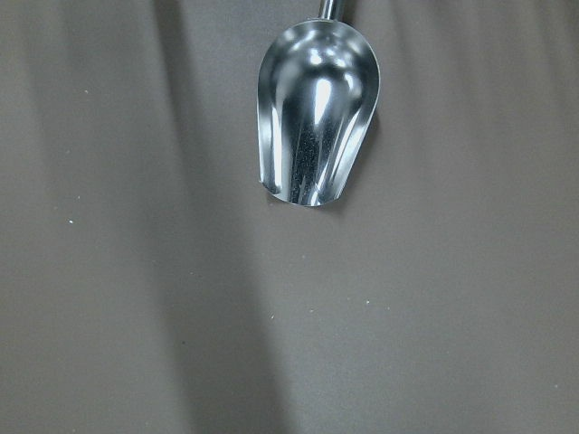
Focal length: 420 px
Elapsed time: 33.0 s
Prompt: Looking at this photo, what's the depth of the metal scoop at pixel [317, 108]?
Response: 34.1 centimeters

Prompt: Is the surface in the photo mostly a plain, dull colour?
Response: Yes, the surface is a plain, dull grey-brown.

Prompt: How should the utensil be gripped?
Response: Hold it by its handle

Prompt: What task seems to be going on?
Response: Possibly picking up a utensil

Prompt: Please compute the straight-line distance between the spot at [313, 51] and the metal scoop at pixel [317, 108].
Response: 4.6 centimeters

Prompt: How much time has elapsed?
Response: The elapsed time is 33.0 s.

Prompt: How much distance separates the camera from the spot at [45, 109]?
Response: 38.0 centimeters

